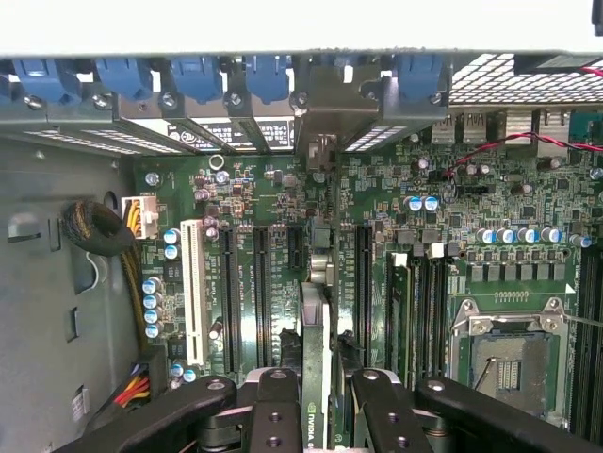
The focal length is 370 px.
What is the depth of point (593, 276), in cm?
23.0
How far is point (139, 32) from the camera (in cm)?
7.2
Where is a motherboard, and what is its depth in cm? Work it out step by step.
Location: (390, 261)
Edge pixels: (146, 309), (580, 277)
Size in the image = √((580 − 146)² + (309 − 277)²) = 435 px
Actual size ≈ 27.2 cm
Distance = focal length × actual size / size in the image = 370 × 27.2 / 435 = 23.1 cm
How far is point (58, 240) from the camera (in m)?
0.160
